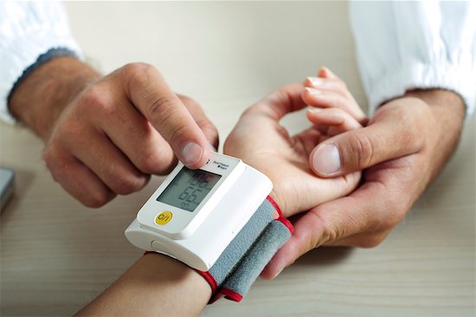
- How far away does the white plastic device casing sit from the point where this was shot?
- 43.7 centimeters
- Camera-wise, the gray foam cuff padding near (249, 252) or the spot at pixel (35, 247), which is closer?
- the gray foam cuff padding near (249, 252)
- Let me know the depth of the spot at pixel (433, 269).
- 50.9 centimeters
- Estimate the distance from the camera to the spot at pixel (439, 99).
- 58.5 centimeters
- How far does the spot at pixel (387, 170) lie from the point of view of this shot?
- 52.9 centimeters
